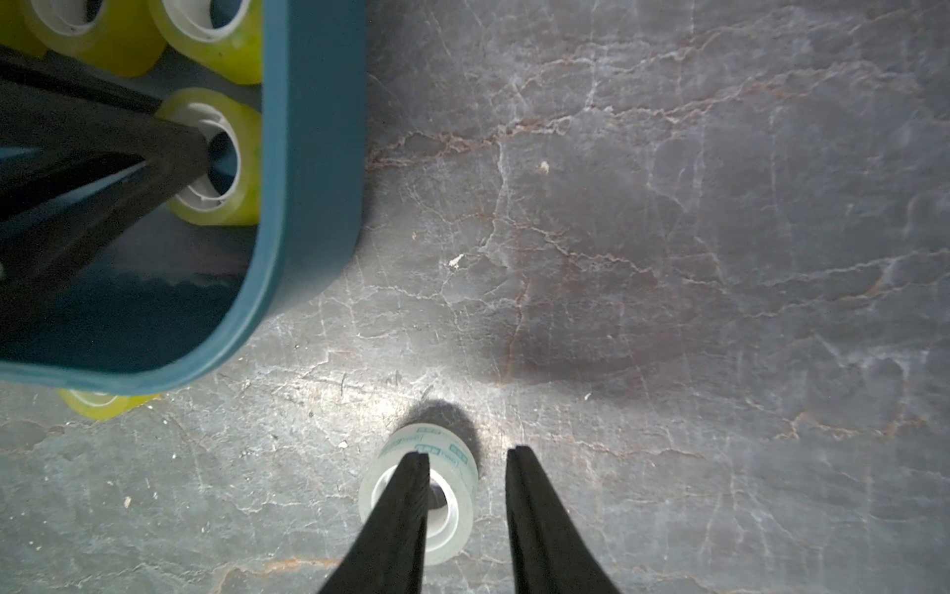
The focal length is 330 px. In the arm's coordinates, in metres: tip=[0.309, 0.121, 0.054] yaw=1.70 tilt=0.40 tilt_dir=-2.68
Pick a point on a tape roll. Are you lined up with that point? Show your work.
Tape roll: at (453, 473)
Spot straight below the gripper: (484, 407)
Gap right in the picture: about -0.010 m
Gap up in the picture: about -0.017 m
Picture right, in the arm's axes = (cos(yaw), sin(yaw)) = (cos(1.70), sin(1.70)) = (-0.129, 0.992)
Picture up, in the arm's axes = (-sin(yaw), cos(yaw)) = (-0.992, -0.129)
Move = gap right * picture right + gap up * picture up = -0.010 * (-0.129, 0.992) + (-0.017) * (-0.992, -0.129) = (0.018, -0.008) m
Target = tip + move = (0.309, 0.121) + (0.018, -0.008) = (0.327, 0.113) m
Length of the move = sqrt(0.018^2 + (-0.008)^2) = 0.01970 m
Lined up (within 0.02 m)? 0.01970 < 0.02, so yes
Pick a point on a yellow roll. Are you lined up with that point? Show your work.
Yellow roll: at (225, 48)
Spot straight below the gripper: (484, 407)
Gap right in the picture: about -0.091 m
Gap up in the picture: about 0.127 m
Picture right, in the arm's axes = (cos(yaw), sin(yaw)) = (cos(1.70), sin(1.70)) = (-0.129, 0.992)
Picture up, in the arm's axes = (-sin(yaw), cos(yaw)) = (-0.992, -0.129)
Move = gap right * picture right + gap up * picture up = -0.091 * (-0.129, 0.992) + 0.127 * (-0.992, -0.129) = (-0.114, -0.107) m
Target = tip + move = (0.309, 0.121) + (-0.114, -0.107) = (0.195, 0.014) m
Length of the move = sqrt((-0.114)^2 + (-0.107)^2) = 0.156 m
Lined up (within 0.02 m)? 0.156 >= 0.02, so no
